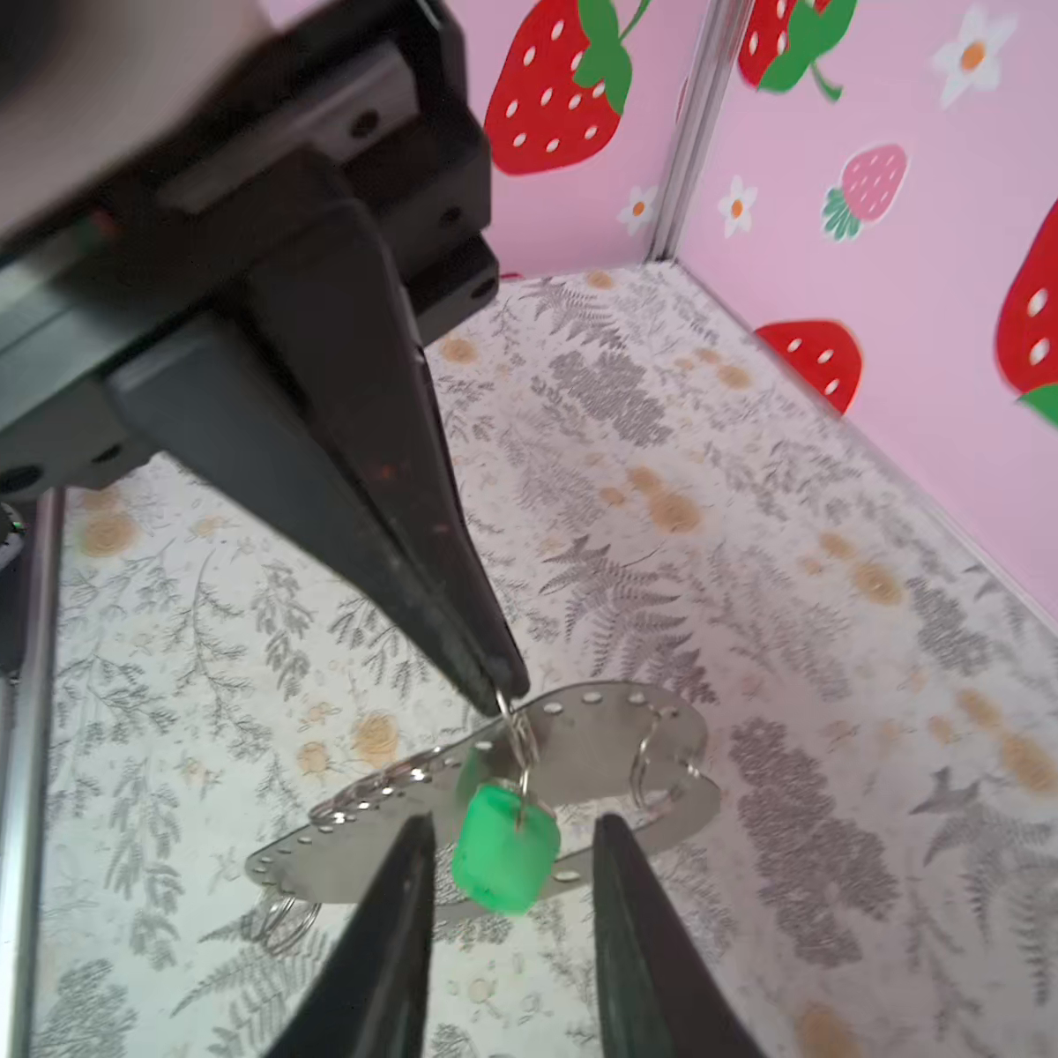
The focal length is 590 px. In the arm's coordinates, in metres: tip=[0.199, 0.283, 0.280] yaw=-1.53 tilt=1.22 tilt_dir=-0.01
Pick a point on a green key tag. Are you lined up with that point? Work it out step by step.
Green key tag: at (502, 857)
Where the gripper would land, going straight down: (481, 911)
Error right in the image ≈ 0.003 m
Error up in the image ≈ 0.008 m
Image right, in the arm's axes = (cos(yaw), sin(yaw)) = (cos(-1.53), sin(-1.53)) = (0.041, -0.999)
Image up, in the arm's axes = (-sin(yaw), cos(yaw)) = (0.999, 0.041)
Move = error right × image right + error up × image up = 0.003 × (0.041, -0.999) + 0.008 × (0.999, 0.041) = (0.008, -0.003) m
Goal = tip + move = (0.199, 0.283) + (0.008, -0.003) = (0.207, 0.280) m
Length of the move = √(0.008² + (-0.003)²) = 0.009 m
Lined up (within 0.02 m)? 0.009 < 0.02, so yes
